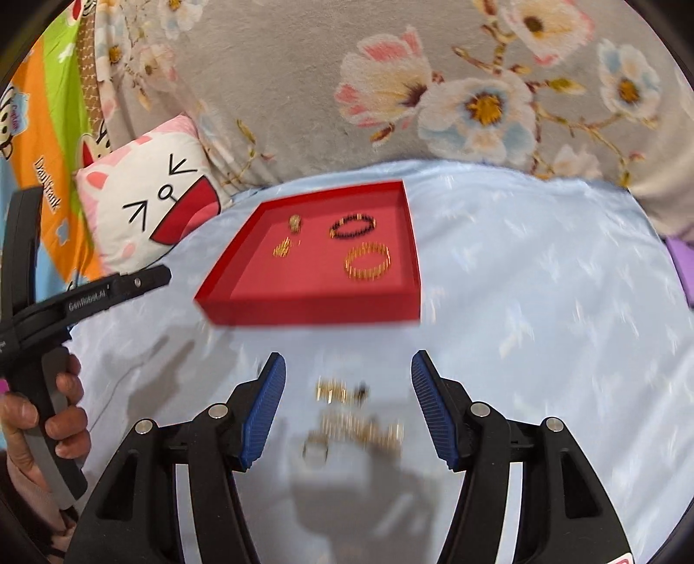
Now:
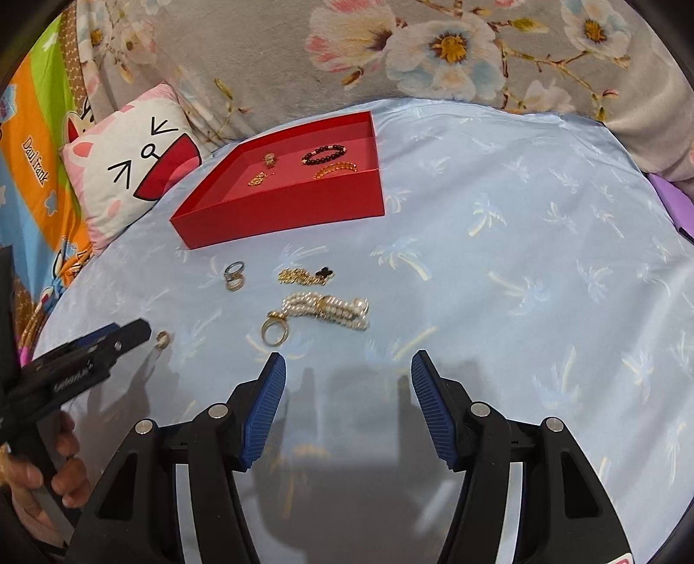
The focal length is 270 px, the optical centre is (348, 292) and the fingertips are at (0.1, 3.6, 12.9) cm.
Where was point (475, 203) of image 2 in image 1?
[507, 314]
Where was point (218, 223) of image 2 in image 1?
[245, 311]
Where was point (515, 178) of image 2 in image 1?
[546, 278]
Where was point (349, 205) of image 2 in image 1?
[386, 314]
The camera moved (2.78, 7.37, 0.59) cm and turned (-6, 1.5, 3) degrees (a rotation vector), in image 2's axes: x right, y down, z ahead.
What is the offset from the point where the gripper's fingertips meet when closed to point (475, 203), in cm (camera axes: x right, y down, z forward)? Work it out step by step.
Same point in image 1: (507, 314)
Lens distortion: too large to triangulate
Depth by eye: about 22.8 cm
Right of the camera: about 12.2 cm
Down from the camera: about -8.5 cm
Offset = (right, down, depth) - fingertips = (12.2, -8.5, 22.8) - (0.1, 3.6, 12.9) = (12.1, -12.1, 9.9) cm
Would the fingertips close on that exact spot? no
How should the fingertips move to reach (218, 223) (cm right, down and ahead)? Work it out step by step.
Same point in image 1: (245, 311)
Lens distortion: too large to triangulate
Depth by eye: about 25.7 cm
Right of the camera: about -13.9 cm
Down from the camera: about -7.3 cm
Offset = (right, down, depth) - fingertips = (-13.9, -7.3, 25.7) - (0.1, 3.6, 12.9) = (-14.0, -10.9, 12.8) cm
Would the fingertips close on that exact spot? no
